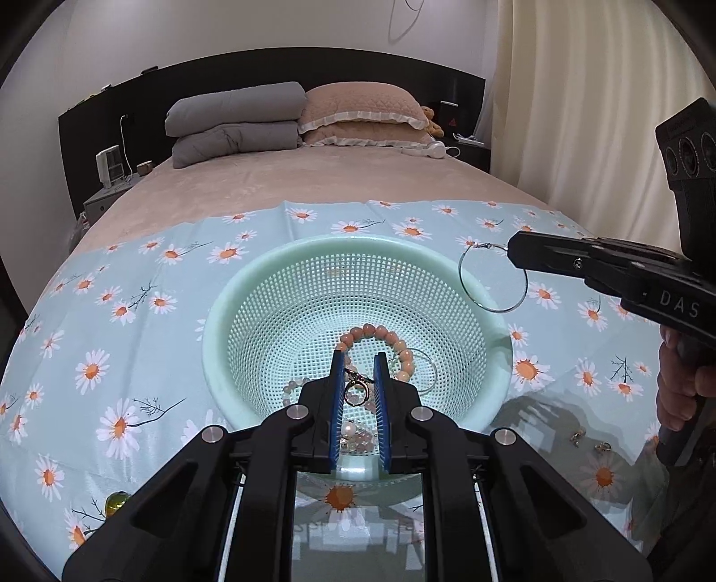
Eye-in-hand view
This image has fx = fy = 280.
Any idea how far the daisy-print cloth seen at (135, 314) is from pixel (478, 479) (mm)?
About 371 millimeters apart.
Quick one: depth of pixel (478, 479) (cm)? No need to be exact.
It's about 6 centimeters away.
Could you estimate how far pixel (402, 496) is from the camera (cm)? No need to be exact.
It's roughly 15 centimeters from the lens.
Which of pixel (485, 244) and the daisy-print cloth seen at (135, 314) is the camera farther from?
Pixel (485, 244) is the farther one.
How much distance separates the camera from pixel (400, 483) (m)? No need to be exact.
Depth: 0.16 meters.
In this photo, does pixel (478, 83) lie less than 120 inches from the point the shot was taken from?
Yes.
